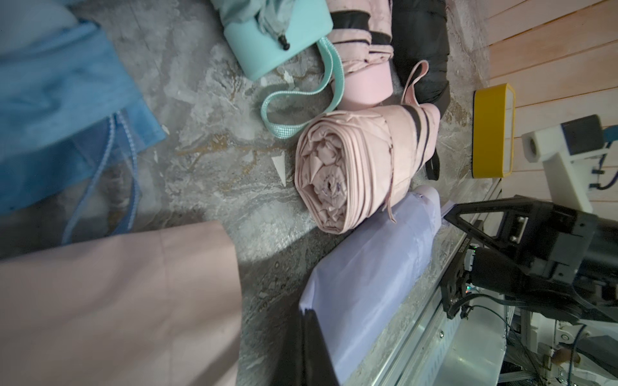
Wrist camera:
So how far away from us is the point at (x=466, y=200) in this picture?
approximately 37 centimeters
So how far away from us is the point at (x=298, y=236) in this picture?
approximately 14 centimeters
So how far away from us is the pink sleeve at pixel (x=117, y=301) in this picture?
approximately 7 centimeters
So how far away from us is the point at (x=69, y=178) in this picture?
approximately 8 centimeters
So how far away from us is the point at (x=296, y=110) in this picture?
approximately 14 centimeters
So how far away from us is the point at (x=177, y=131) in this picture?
approximately 10 centimeters
